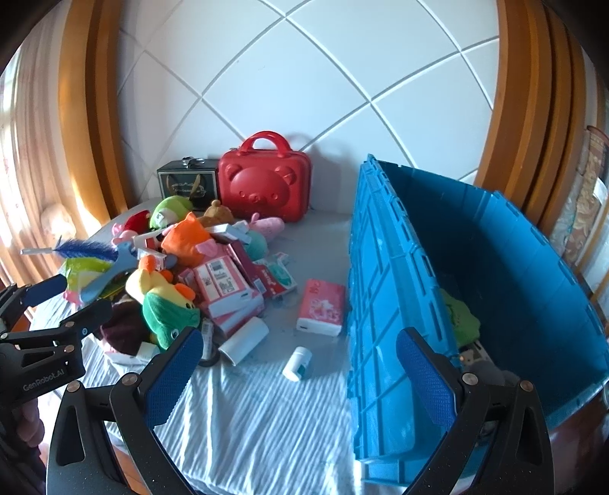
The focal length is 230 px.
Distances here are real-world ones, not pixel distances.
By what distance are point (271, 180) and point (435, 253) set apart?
514mm

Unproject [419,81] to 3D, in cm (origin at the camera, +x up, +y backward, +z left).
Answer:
(56.5, -50.8, -37.6)

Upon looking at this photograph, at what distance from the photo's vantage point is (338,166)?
75.3cm

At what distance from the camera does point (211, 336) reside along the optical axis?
0.396 metres

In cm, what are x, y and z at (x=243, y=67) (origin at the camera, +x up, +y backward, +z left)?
(63.1, -56.1, 18.5)

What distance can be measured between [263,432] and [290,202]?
1.974 ft

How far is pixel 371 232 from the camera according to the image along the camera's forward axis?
31.6 cm

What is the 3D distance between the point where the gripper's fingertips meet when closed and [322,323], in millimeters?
320

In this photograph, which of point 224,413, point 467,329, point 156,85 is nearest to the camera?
point 224,413

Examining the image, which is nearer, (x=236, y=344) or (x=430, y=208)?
(x=236, y=344)

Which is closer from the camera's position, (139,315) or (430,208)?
(139,315)

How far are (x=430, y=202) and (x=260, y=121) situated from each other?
58.6 cm

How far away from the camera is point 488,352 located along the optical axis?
0.385m

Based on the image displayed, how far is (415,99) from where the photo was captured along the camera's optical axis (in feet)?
1.811

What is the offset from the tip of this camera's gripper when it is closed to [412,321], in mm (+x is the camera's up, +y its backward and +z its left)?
(-10, -29, -83)

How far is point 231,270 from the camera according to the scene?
445 millimetres

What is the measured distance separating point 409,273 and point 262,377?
31.9cm

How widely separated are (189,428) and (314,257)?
51.4 cm

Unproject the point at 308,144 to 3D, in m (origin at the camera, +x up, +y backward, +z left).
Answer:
(0.386, -0.720, -0.029)

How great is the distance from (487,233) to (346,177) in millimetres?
497

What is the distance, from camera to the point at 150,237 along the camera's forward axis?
472 millimetres

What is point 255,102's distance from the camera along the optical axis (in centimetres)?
64.1

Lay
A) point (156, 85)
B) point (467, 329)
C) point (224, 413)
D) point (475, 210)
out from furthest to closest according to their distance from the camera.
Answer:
point (156, 85)
point (475, 210)
point (467, 329)
point (224, 413)

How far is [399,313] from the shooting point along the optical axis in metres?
0.172

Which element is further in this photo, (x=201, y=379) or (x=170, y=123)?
(x=170, y=123)

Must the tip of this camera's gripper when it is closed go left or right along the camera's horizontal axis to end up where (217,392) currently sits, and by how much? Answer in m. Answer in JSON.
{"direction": "left", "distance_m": 0.146}

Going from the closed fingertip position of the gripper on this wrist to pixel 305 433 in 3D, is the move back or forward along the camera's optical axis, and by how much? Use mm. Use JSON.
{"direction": "forward", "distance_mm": 175}
